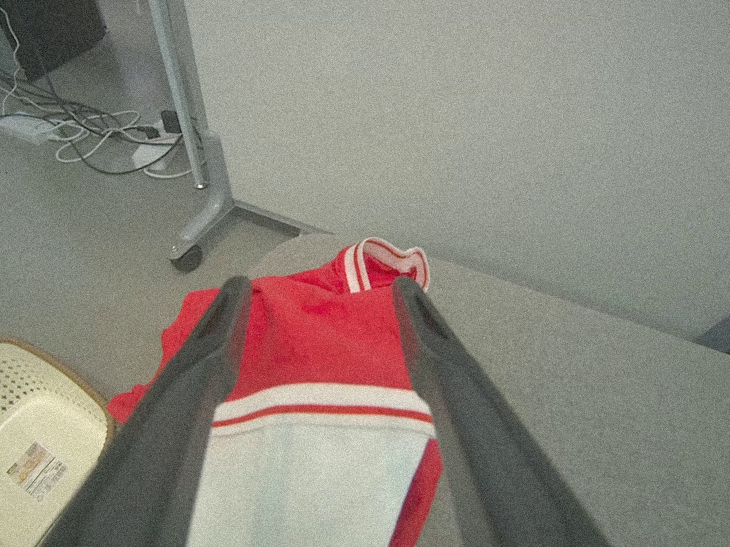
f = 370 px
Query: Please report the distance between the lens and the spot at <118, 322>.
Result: The camera depth at the spot at <118, 322> is 71.4 cm.
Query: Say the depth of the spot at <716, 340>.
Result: The camera is separated from the spot at <716, 340> by 62.0 cm.
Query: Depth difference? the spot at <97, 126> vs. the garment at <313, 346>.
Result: Along the depth axis, the spot at <97, 126> lies beyond the garment at <313, 346> by 91.5 cm.
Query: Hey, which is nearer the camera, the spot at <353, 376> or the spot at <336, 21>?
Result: Checking the spot at <353, 376> against the spot at <336, 21>, the one with less depth is the spot at <353, 376>.
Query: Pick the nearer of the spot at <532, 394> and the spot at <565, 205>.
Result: Looking at the spot at <532, 394> and the spot at <565, 205>, the camera sits closer to the spot at <532, 394>.
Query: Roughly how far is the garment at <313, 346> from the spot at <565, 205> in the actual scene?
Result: From the garment at <313, 346> to the spot at <565, 205> it is 52.2 cm.
